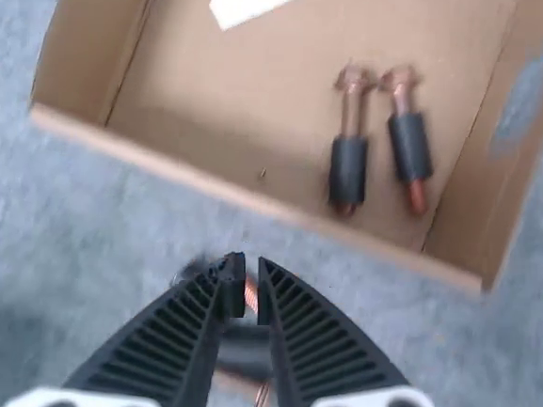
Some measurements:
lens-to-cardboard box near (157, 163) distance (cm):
15.9
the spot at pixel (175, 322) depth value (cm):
10.0
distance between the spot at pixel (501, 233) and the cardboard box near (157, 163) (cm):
13.8
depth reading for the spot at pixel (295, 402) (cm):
8.1
